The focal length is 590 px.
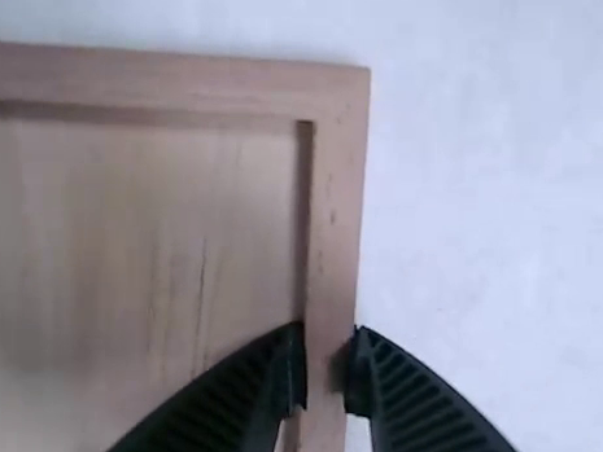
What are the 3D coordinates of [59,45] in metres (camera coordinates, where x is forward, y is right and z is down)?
(0.121, -0.048, -0.036)

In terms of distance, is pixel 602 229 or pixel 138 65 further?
pixel 602 229

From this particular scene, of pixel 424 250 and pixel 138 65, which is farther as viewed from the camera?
pixel 424 250

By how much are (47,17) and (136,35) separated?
0.062ft

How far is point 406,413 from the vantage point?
0.100 m

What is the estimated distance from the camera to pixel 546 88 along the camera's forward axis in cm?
13.6

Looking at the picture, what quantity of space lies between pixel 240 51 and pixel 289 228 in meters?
0.041

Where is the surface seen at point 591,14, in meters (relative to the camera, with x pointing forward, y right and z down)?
(0.132, 0.066, -0.048)

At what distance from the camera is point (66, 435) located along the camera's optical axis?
143 millimetres

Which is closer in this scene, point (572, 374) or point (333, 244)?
point (333, 244)

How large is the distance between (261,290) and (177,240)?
0.022m

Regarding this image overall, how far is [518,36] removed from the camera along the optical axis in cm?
13.3

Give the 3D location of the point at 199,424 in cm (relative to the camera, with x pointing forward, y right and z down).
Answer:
(9.7, -1.7, 3.3)

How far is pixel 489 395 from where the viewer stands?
15.4cm

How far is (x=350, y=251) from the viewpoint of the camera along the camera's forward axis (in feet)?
0.420

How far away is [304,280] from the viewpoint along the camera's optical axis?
0.134 m

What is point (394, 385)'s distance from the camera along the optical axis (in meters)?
0.108

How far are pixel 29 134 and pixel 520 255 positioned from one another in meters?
0.116

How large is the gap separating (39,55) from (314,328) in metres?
0.080

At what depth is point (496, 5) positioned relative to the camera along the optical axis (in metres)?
0.131

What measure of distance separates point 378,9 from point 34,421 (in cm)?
12.5
